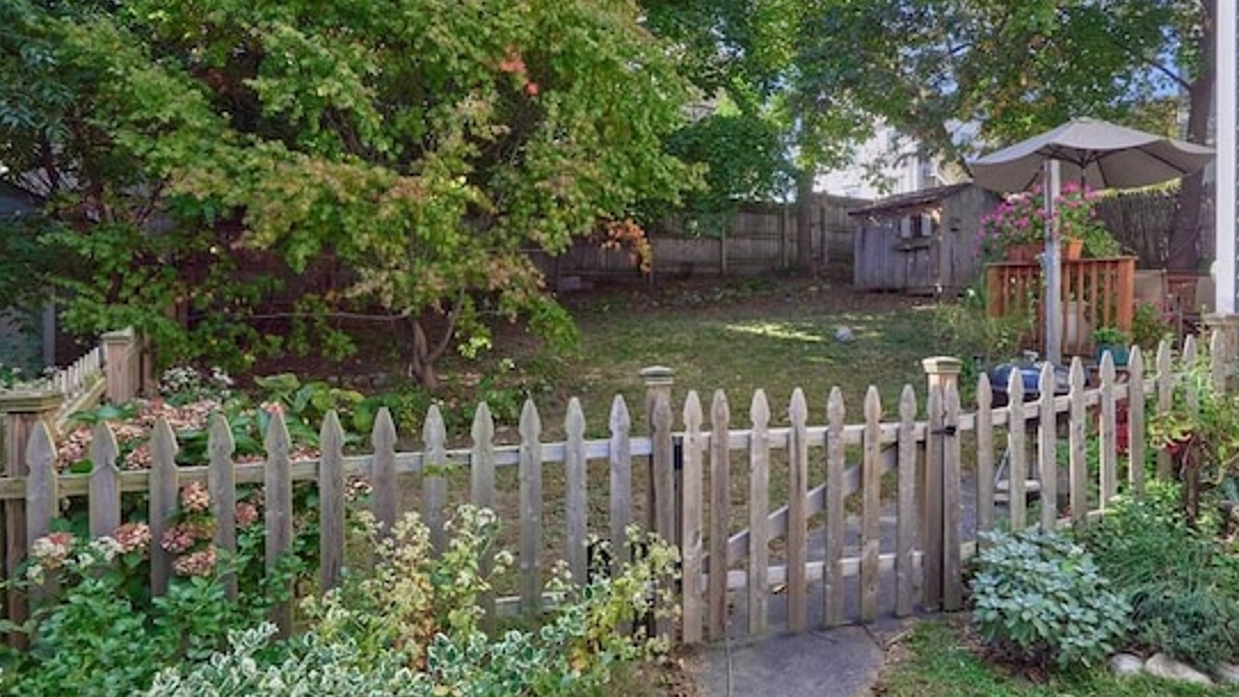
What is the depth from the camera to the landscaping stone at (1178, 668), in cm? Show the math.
Edges: (1144, 662), (1212, 681)
Physical size across the view ≈ 28.8 cm
Size in the image = √((1212 − 1144)² + (681 − 662)²) = 71 px
Focal length ≈ 840 px
Depth = focal length × physical size / size in the image = 840 × 28.8 / 71 = 340.7 cm
